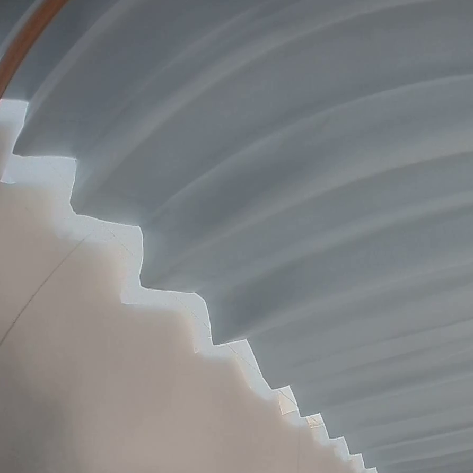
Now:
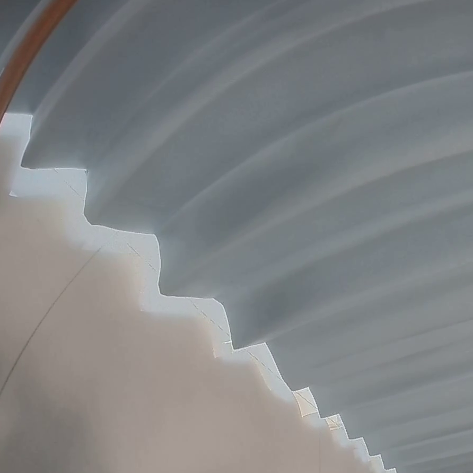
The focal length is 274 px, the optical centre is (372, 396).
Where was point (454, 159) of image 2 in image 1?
[440, 162]
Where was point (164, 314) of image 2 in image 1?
[145, 307]
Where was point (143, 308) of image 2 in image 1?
[125, 300]
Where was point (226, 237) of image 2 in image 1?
[209, 232]
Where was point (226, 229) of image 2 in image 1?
[208, 224]
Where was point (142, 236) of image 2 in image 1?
[126, 227]
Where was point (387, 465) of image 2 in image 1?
[368, 465]
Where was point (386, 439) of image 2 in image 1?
[367, 439]
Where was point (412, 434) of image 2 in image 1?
[393, 435]
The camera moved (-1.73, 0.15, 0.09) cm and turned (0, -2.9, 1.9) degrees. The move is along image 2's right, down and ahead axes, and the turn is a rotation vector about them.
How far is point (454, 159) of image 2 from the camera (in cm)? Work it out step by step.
Same point in image 1: (440, 162)
Lens distortion: too large to triangulate
Depth by eye: about 32.7 cm
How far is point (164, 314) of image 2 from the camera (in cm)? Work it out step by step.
Same point in image 1: (145, 307)
Lens distortion: too large to triangulate
Depth by eye: about 48.5 cm
